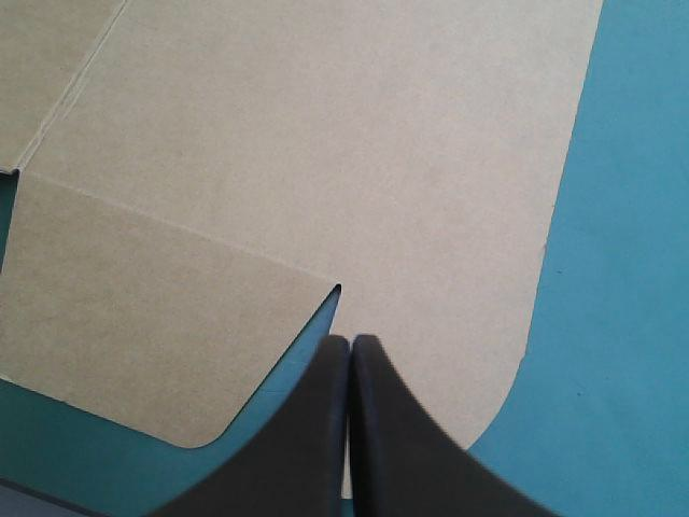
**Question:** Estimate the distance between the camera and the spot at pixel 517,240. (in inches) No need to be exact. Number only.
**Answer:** 12

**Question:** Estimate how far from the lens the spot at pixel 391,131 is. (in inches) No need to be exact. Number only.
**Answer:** 12

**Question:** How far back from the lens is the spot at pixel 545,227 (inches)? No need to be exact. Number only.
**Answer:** 12

